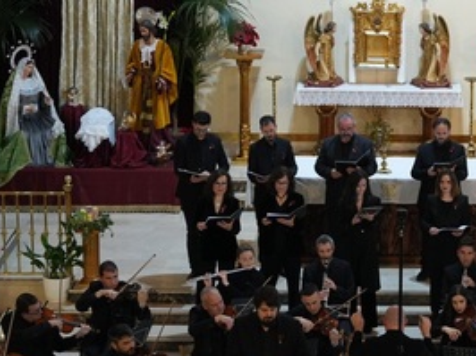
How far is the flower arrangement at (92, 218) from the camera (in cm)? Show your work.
Edges: (65, 223), (113, 222)
Real size ≈ 41.2 cm
Apparent size = √((113 - 65)² + (223 - 222)²) = 48 px
Focal length ≈ 1750 px
Depth = focal length × real size / apparent size = 1750 × 41.2 / 48 = 1502.1 cm
